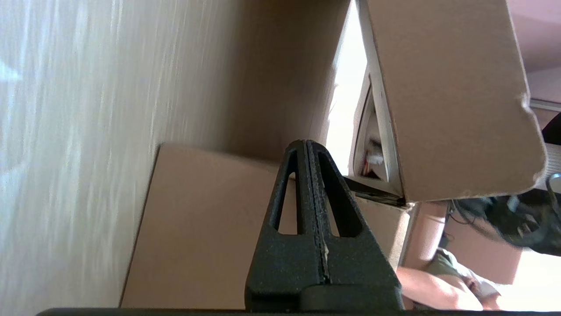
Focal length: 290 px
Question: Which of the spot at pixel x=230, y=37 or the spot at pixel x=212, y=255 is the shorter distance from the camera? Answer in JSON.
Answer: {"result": "spot at pixel x=212, y=255"}

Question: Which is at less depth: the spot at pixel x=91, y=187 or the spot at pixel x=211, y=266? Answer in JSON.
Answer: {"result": "spot at pixel x=91, y=187"}

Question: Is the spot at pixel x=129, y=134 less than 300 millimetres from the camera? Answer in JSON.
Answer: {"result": true}

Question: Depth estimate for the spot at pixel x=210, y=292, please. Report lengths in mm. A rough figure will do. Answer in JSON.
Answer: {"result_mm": 161}

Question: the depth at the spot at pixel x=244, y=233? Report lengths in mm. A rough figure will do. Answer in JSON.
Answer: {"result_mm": 159}

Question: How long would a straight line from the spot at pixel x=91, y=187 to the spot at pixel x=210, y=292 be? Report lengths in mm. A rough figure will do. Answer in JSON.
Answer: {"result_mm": 84}

